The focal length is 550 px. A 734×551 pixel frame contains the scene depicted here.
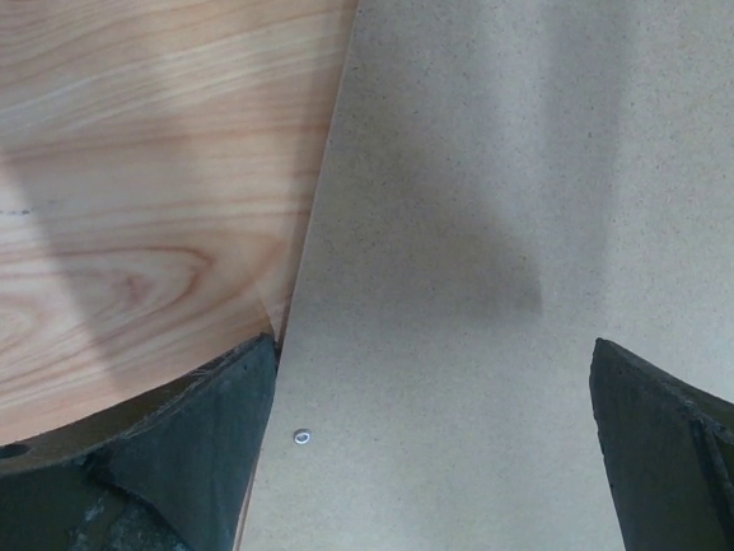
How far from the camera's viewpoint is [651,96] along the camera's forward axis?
0.452ft

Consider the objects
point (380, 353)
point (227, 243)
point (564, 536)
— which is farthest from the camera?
point (564, 536)

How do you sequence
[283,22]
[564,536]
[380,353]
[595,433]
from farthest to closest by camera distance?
1. [564,536]
2. [595,433]
3. [380,353]
4. [283,22]

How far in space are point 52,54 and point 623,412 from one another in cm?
14.0

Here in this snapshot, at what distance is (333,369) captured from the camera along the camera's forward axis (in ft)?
0.536

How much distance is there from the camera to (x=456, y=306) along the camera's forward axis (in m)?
0.159

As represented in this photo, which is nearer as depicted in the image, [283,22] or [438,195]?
[283,22]

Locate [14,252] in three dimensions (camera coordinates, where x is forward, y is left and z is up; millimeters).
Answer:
(135, 80, 5)

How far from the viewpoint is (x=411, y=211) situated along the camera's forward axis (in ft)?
0.471

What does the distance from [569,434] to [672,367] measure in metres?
0.044

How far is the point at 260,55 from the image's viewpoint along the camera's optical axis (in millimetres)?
122

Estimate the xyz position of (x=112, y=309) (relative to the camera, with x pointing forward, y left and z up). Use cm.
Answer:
(14.5, 6.3, -0.9)

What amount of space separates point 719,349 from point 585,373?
0.053m

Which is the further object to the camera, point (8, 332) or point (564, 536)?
point (564, 536)

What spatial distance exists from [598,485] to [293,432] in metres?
0.124

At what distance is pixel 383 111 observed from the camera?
5.15 inches

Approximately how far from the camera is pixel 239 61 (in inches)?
4.83

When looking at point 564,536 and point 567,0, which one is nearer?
point 567,0

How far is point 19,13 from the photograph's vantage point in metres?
0.114

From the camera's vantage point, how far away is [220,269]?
144 millimetres

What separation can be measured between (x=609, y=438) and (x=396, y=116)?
93 millimetres

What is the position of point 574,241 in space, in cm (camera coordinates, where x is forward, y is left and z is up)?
(15.5, -6.1, 1.0)

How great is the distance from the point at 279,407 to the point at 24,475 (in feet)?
0.347
